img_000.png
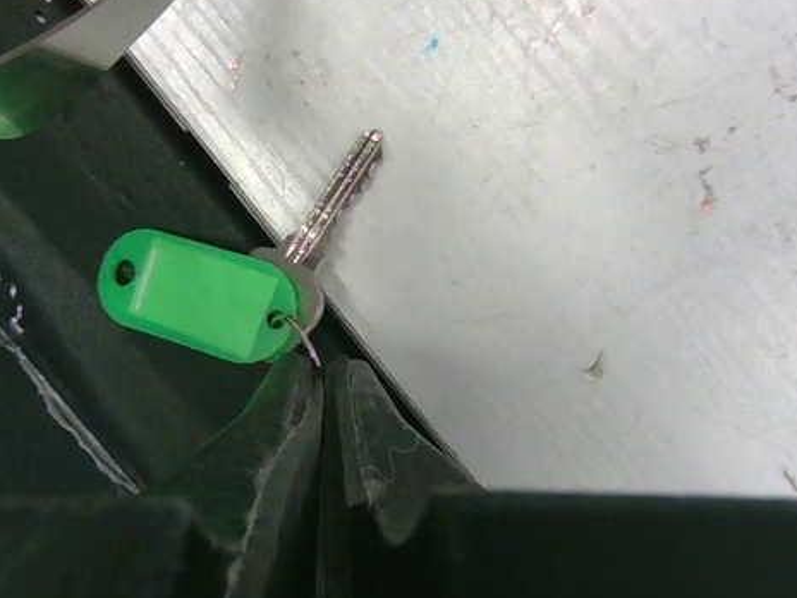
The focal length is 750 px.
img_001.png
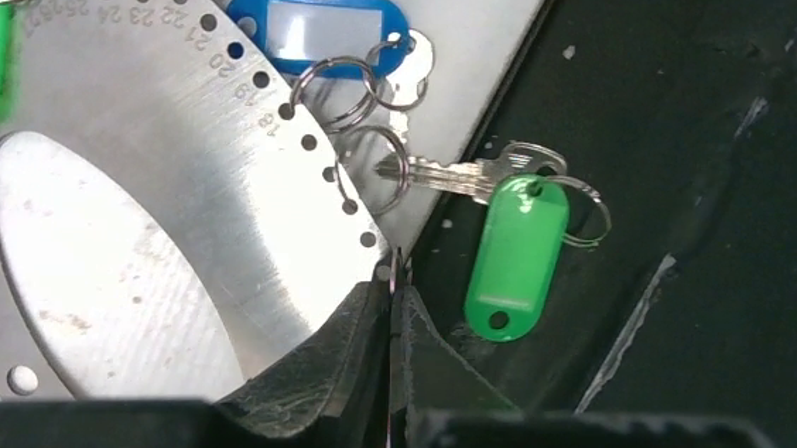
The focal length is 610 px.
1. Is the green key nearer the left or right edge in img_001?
right
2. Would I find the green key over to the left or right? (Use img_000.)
left
